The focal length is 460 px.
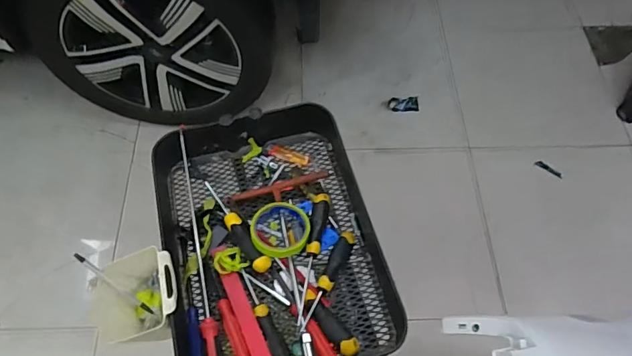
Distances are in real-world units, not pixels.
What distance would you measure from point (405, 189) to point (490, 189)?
464 millimetres

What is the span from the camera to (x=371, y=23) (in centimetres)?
185.9

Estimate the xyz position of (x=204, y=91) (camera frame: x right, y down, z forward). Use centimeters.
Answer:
(-37.8, -29.4, 156.1)

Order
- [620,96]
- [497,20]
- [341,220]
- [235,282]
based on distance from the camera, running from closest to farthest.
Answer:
[235,282] → [341,220] → [620,96] → [497,20]

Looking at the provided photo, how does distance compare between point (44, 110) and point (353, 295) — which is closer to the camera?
point (353, 295)

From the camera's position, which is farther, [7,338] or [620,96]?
[620,96]

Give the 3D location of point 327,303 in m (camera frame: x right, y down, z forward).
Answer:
(0.017, 0.187, 0.686)

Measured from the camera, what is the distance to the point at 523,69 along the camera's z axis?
2.111m

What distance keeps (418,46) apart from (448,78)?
0.184m

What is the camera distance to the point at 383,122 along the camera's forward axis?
170.2 cm

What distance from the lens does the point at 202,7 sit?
123.8 centimetres

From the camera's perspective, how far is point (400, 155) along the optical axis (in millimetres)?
1429

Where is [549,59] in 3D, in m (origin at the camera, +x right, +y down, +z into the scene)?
(1.052, -0.531, 2.071)

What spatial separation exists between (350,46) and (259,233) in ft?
3.939

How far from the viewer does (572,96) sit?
200.6 centimetres

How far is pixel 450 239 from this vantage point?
4.552ft

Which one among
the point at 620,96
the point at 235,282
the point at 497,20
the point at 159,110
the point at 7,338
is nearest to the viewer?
the point at 235,282

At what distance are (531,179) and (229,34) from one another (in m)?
1.160

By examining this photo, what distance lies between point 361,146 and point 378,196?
323 mm

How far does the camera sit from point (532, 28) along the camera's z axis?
2104 millimetres

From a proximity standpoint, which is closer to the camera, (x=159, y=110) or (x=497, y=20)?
(x=159, y=110)

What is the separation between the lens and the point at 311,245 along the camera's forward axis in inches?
27.84

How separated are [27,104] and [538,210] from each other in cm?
190.5
